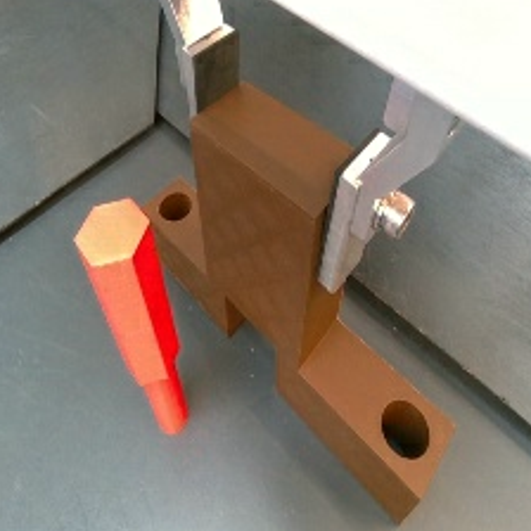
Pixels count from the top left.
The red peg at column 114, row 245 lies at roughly 4.3 in from the camera.
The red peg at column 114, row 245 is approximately 0.8 in in width.
